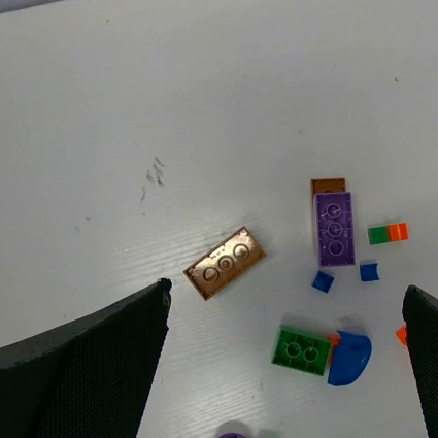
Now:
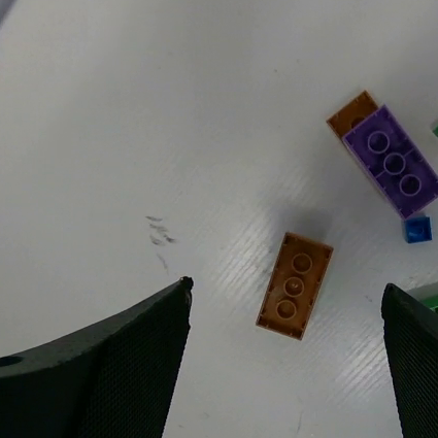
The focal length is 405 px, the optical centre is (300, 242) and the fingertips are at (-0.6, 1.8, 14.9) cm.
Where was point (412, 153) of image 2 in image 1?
[348, 230]
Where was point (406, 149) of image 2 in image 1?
[346, 226]
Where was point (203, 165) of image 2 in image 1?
[217, 152]
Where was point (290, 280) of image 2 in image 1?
[224, 258]
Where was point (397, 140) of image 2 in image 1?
[344, 217]
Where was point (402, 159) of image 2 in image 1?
[340, 229]
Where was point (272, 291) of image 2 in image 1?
[208, 257]
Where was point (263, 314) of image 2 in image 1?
[191, 269]
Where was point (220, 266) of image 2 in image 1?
[180, 222]
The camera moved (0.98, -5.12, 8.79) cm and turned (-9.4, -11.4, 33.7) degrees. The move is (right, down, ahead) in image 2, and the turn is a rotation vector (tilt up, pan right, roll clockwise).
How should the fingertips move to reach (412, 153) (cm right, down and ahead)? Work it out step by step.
Same point in image 1: (348, 230)
Lens distortion: small
With the camera's turn undone = (348, 230) rotated by (9.4, 11.4, -33.7) degrees = (394, 114)
Parallax in y = 114 - 153 = -39 px
Pixels from centre = 114 - 242 = -128 px
Depth = (focal length * move down - pixels from centre * move ahead) / parallax = (405 * (-5.12) - (-128) * 8.79) / (-39) = (-2073.6 - (-1125.12)) / (-39) = -948.48 / (-39) = 24.3 cm
Right of the camera = (x - centre x) * depth / focal length = (412 - 300) * 24.3 / 405 = 6.7 cm
Down from the camera = (y - centre y) * depth / focal length = (153 - 242) * 24.3 / 405 = -5.3 cm
Offset = (right, down, depth) - fingertips = (6.7, -5.3, 24.3) - (-0.6, 1.8, 14.9) = (7.3, -7.1, 9.4) cm
Would the fingertips close on that exact spot? no
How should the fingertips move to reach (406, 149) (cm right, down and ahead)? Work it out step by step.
Same point in image 1: (346, 226)
Lens distortion: small
With the camera's turn undone = (346, 226) rotated by (9.4, 11.4, -33.7) degrees = (390, 111)
Parallax in y = 111 - 149 = -38 px
Pixels from centre = 111 - 242 = -131 px
Depth = (focal length * move down - pixels from centre * move ahead) / parallax = (405 * (-5.12) - (-131) * 8.79) / (-38) = (-2073.6 - (-1151.49)) / (-38) = -922.11 / (-38) = 24.3 cm
Right of the camera = (x - centre x) * depth / focal length = (406 - 300) * 24.3 / 405 = 6.4 cm
Down from the camera = (y - centre y) * depth / focal length = (149 - 242) * 24.3 / 405 = -5.6 cm
Offset = (right, down, depth) - fingertips = (6.4, -5.6, 24.3) - (-0.6, 1.8, 14.9) = (7.0, -7.4, 9.4) cm
Would the fingertips close on that exact spot? no
